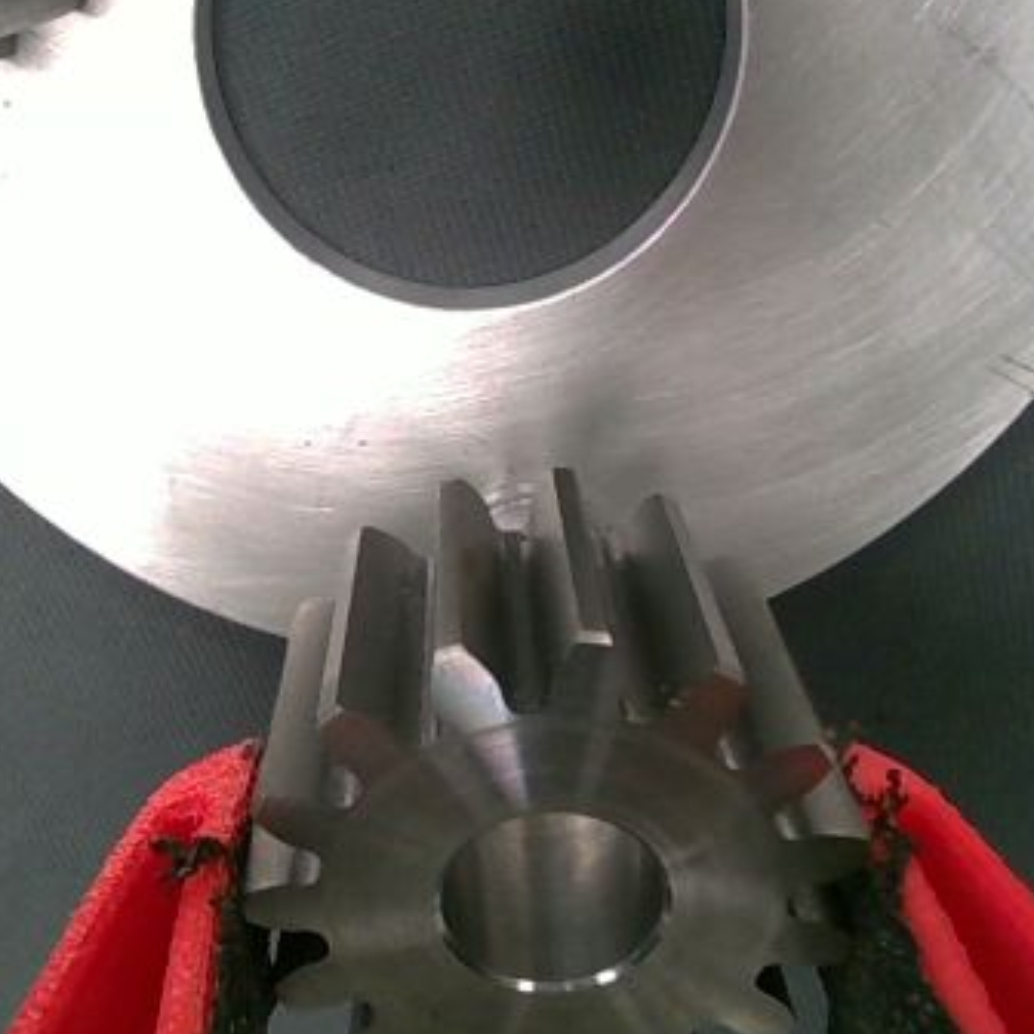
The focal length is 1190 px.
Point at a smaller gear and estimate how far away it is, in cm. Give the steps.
Pixel: (552, 841)
Opposite edges: (255, 922), (797, 680)
Size in the image = √((797 − 255)² + (922 − 680)²) = 594 px
Actual size ≈ 4.0 cm
Depth = focal length × actual size / size in the image = 1190 × 4.0 / 594 = 8.0 cm
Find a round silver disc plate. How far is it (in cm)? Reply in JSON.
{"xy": [921, 189], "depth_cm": 11.1}
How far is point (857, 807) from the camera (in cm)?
7.9
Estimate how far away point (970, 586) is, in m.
0.140
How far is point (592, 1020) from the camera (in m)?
0.082
